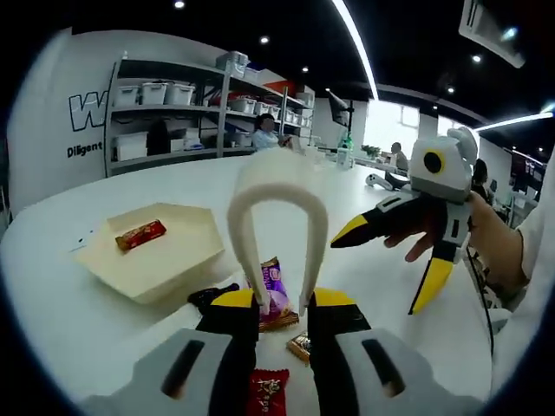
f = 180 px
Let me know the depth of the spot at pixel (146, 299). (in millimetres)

about 109 mm

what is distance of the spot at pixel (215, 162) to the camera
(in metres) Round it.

about 0.95 m

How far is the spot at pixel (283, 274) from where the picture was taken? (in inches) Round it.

about 8 in

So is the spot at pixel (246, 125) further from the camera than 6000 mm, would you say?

no

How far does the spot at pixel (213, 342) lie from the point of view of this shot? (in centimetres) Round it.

about 5 cm

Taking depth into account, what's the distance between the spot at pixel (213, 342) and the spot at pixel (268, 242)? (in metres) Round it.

about 0.22 m

